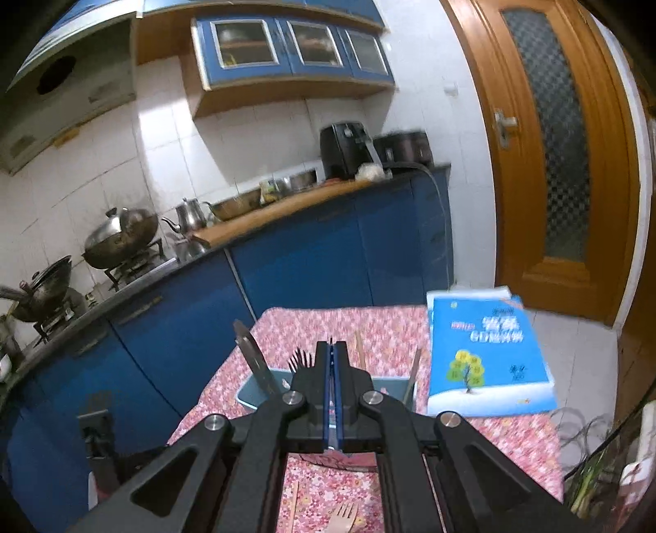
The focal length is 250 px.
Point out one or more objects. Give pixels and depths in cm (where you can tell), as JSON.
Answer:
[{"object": "wooden fork", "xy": [345, 517]}, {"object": "chopstick", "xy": [293, 504]}, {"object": "blue book", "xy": [488, 357], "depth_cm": 32.3}, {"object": "box", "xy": [254, 394], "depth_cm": 28.2}]

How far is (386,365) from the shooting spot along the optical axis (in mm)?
387

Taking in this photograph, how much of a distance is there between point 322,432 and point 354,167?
1.139 m

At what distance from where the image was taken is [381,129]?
1.395 m

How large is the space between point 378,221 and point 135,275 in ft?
2.901

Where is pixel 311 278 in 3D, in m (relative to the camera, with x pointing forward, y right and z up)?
(0.824, -0.057, 0.022)

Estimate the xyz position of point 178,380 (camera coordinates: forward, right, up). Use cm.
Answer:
(60.1, -44.0, -27.8)

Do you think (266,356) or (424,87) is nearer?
(266,356)

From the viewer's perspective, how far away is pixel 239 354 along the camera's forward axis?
1.630 ft

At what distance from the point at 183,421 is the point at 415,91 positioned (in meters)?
1.724

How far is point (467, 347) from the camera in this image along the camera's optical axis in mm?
351

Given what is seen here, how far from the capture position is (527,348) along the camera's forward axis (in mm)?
307

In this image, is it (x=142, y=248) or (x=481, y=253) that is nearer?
(x=142, y=248)

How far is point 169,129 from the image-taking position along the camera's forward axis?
0.783m

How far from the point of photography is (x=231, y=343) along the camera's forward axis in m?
0.692

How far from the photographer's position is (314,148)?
4.117 ft

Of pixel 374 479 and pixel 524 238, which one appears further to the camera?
pixel 524 238

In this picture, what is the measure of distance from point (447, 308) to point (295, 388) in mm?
439
